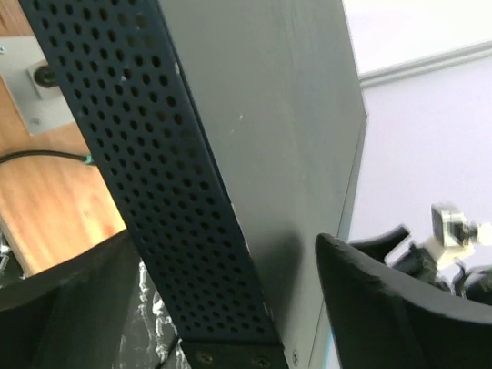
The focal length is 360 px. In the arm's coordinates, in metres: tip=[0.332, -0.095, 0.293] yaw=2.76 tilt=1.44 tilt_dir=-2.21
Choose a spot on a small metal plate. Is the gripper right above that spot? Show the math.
Small metal plate: pixel (15, 54)
Going straight down, the gripper lands at: (226, 239)
Offset right in the image ≈ 0.017 m, ignoring height (the point only appears left of the landing spot because of the viewpoint)
Offset up in the image ≈ 0.236 m
Image right, in the arm's axes = (cos(yaw), sin(yaw)) = (cos(2.76), sin(2.76)) = (-0.928, 0.372)
Image up, in the arm's axes = (-sin(yaw), cos(yaw)) = (-0.372, -0.928)
Move = offset right × image right + offset up × image up = 0.017 × (-0.928, 0.372) + 0.236 × (-0.372, -0.928) = (-0.104, -0.213) m
Goal = tip + move = (0.332, -0.095) + (-0.104, -0.213) = (0.228, -0.308) m
Length of the move = √((-0.104)² + (-0.213)²) = 0.237 m
Lined up (within 0.02 m)? 0.237 ≥ 0.02, so no
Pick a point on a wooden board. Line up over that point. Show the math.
Wooden board: pixel (55, 210)
Going straight down, the gripper lands at: (226, 239)
Offset right in the image ≈ 0.109 m, ignoring height (the point only appears left of the landing spot because of the viewpoint)
Offset up in the image ≈ 0.094 m
Image right, in the arm's axes = (cos(yaw), sin(yaw)) = (cos(2.76), sin(2.76)) = (-0.928, 0.372)
Image up, in the arm's axes = (-sin(yaw), cos(yaw)) = (-0.372, -0.928)
Move = offset right × image right + offset up × image up = 0.109 × (-0.928, 0.372) + 0.094 × (-0.372, -0.928) = (-0.136, -0.047) m
Goal = tip + move = (0.332, -0.095) + (-0.136, -0.047) = (0.196, -0.142) m
Length of the move = √((-0.136)² + (-0.047)²) = 0.144 m
Lined up before the move (within 0.02 m)? 0.144 ≥ 0.02, so no
